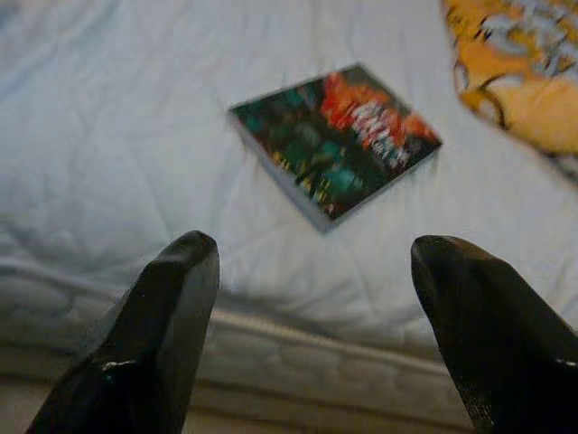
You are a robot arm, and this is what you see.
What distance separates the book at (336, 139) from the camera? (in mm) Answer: 360 millimeters.
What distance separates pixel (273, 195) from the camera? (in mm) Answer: 322 millimeters.
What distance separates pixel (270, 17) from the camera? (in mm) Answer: 461 millimeters.
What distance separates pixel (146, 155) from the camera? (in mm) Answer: 299 millimeters.
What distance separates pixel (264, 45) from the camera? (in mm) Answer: 423 millimeters.
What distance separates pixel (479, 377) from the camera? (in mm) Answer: 72 millimeters.
